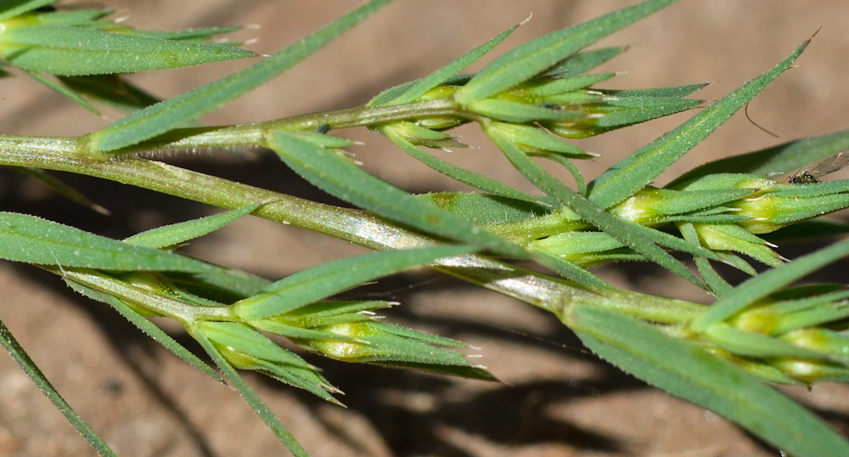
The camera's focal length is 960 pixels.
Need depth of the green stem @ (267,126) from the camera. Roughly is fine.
3 centimeters.
